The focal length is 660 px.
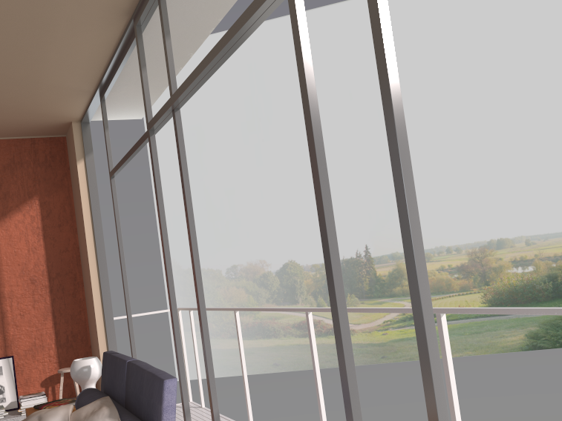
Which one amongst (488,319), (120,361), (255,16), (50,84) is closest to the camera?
(255,16)

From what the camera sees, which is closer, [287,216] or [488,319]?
[488,319]

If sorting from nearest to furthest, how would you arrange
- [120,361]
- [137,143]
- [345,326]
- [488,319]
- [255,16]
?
1. [345,326]
2. [255,16]
3. [120,361]
4. [137,143]
5. [488,319]

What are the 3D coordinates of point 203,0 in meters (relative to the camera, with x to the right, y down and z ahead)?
(-0.51, -1.37, 4.35)

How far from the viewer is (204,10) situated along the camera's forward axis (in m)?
4.50

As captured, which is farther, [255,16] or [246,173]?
[246,173]

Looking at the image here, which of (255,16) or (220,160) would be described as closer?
(255,16)

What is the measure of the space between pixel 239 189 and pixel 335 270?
2203 cm

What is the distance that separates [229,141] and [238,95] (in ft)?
5.73

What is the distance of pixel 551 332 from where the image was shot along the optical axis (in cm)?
2120

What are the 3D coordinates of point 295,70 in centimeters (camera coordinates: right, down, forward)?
(50, -501, 2387)

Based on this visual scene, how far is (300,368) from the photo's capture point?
2326 centimetres

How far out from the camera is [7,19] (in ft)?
13.7

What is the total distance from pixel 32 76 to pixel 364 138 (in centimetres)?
1850

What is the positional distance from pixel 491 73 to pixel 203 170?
417 inches

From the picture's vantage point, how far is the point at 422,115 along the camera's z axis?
890 inches

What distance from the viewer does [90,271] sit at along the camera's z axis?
21.9 ft

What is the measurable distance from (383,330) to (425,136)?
6.74 meters

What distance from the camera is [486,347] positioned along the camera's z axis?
71.2ft

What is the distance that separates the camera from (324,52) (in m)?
23.6

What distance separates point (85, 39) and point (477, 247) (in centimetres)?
1909

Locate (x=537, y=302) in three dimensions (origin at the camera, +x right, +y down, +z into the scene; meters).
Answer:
(8.25, 2.98, 21.37)

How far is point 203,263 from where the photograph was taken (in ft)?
80.1
